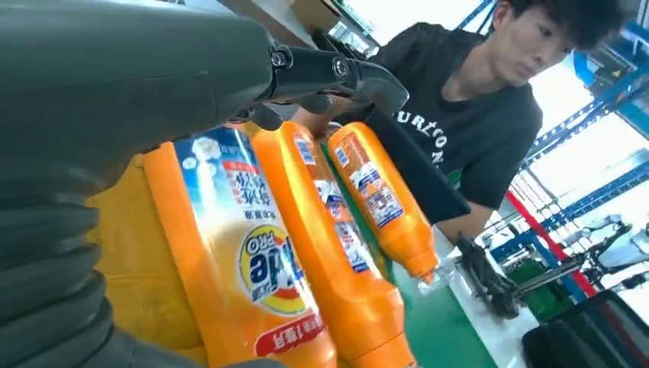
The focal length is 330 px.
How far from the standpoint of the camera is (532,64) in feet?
2.063

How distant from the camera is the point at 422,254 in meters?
0.453

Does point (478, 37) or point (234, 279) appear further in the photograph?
point (478, 37)

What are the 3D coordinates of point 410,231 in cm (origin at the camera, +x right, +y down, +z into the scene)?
(11.3, 6.5, 46.2)

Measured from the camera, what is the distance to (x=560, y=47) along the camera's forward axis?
58.4 centimetres

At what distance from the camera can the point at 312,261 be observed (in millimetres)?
274

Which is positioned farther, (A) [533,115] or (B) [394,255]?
(A) [533,115]

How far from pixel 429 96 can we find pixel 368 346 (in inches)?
26.88

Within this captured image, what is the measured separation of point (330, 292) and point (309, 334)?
6.7cm

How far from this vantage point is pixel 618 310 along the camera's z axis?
3.817 feet

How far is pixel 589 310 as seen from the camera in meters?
1.197

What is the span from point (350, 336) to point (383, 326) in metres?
0.028

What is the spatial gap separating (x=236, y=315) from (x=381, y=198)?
13.24 inches

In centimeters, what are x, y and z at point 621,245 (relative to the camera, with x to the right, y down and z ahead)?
(233.3, 48.1, 258.5)

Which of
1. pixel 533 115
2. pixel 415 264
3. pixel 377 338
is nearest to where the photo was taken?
pixel 377 338

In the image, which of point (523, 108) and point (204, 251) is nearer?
point (204, 251)

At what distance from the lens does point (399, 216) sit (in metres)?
0.473

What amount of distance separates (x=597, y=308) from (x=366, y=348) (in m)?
1.382

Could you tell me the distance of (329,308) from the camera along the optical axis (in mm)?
260

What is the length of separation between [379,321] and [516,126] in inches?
25.72

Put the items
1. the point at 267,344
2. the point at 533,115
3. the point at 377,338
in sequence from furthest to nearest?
the point at 533,115
the point at 377,338
the point at 267,344

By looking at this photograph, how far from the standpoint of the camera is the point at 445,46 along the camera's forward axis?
2.492ft

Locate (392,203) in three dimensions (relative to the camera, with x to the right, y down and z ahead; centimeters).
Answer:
(9.1, 2.6, 48.1)
